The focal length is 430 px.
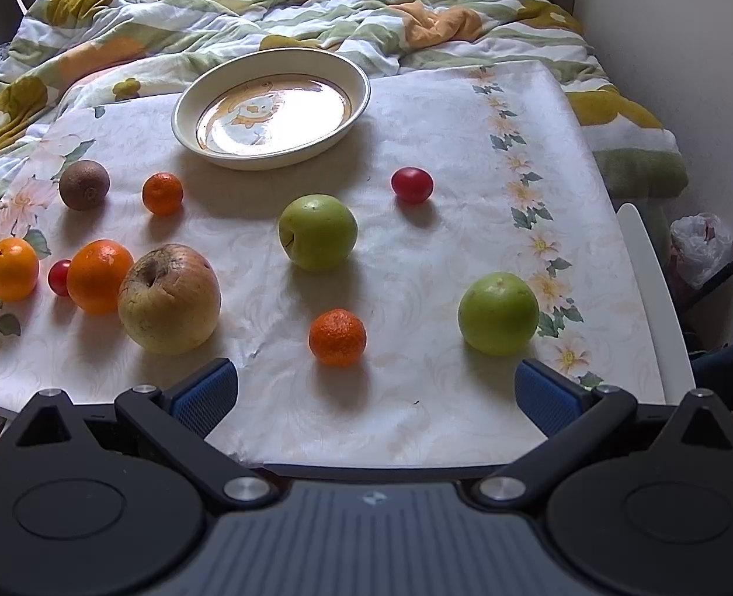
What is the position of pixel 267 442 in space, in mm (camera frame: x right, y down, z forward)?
(-60, 89, 252)

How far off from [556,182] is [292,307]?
0.257 m

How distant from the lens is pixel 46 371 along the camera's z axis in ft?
0.890

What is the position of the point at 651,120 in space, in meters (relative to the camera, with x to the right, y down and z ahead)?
(0.459, -0.275, 0.546)

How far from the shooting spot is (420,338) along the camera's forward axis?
289 millimetres

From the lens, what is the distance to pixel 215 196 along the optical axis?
0.358 metres

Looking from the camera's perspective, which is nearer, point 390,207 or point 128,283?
point 128,283

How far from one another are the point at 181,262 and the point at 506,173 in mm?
283

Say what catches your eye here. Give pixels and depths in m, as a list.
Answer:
- tabletop (425,414): 0.262 m
- tangerine (337,337): 0.262 m

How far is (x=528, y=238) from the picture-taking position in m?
0.331

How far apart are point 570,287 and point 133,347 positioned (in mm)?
327

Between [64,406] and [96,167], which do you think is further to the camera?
[96,167]

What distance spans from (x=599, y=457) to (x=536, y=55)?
3.169 ft

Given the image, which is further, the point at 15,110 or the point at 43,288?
the point at 15,110

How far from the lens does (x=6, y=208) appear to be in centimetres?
35.9

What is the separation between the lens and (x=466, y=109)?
41.8 cm

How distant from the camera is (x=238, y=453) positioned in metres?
0.247

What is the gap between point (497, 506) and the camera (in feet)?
0.186
